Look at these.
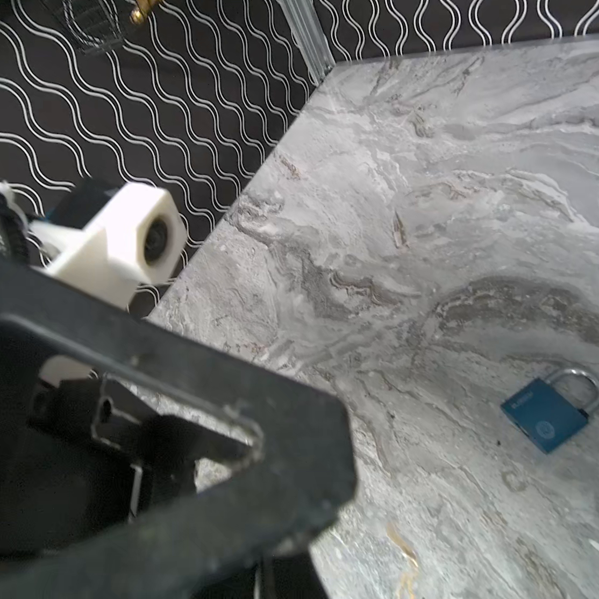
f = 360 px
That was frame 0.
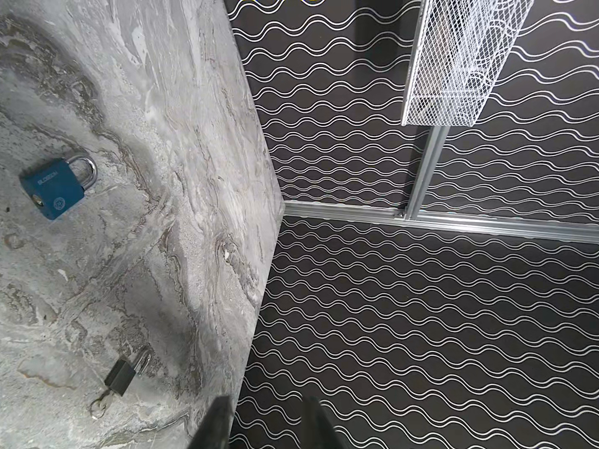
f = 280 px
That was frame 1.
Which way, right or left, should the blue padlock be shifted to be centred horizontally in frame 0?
left
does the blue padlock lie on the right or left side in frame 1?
left
